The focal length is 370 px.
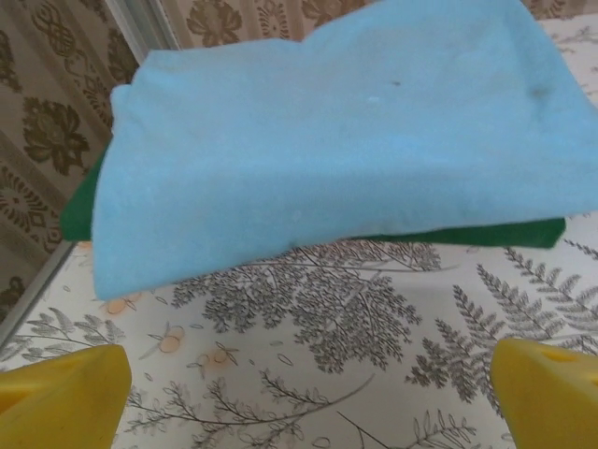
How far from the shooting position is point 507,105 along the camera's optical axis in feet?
0.59

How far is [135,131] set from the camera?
0.691 feet

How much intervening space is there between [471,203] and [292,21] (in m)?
0.35

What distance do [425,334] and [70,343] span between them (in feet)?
0.62

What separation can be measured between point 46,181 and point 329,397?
12.14 inches

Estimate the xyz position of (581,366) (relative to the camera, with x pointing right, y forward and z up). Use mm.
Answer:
(57, 73, -29)

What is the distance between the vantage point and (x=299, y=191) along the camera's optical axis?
15.8 cm

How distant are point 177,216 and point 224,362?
0.07 metres

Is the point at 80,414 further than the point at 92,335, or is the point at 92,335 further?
the point at 92,335

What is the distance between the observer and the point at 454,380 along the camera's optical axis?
15.3cm

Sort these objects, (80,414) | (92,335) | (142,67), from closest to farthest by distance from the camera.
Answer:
(80,414)
(92,335)
(142,67)

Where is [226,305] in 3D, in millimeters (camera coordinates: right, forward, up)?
(-41, 199, -44)

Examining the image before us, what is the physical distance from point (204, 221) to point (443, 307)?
0.12m

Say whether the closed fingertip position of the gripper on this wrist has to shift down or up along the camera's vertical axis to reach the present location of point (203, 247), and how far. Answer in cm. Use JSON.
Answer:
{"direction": "up", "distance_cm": 2.4}

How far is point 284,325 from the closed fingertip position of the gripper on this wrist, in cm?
9.3

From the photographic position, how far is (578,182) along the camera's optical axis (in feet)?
0.52

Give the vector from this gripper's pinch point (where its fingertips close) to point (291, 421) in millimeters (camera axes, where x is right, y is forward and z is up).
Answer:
(-7, 61, -50)

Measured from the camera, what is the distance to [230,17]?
0.42 meters

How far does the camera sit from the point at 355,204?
0.16m

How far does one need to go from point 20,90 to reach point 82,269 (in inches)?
6.94

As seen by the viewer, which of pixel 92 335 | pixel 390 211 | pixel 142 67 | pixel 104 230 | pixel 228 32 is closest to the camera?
pixel 390 211

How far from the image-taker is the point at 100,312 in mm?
211

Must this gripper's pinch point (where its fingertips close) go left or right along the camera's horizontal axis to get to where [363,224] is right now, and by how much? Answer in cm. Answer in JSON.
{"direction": "right", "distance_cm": 2.5}

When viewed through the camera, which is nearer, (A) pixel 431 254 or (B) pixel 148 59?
(A) pixel 431 254

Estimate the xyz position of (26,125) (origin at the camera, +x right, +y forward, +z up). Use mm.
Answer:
(-231, 302, 83)

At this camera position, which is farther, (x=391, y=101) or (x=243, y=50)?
(x=243, y=50)

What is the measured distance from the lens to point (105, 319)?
208 millimetres
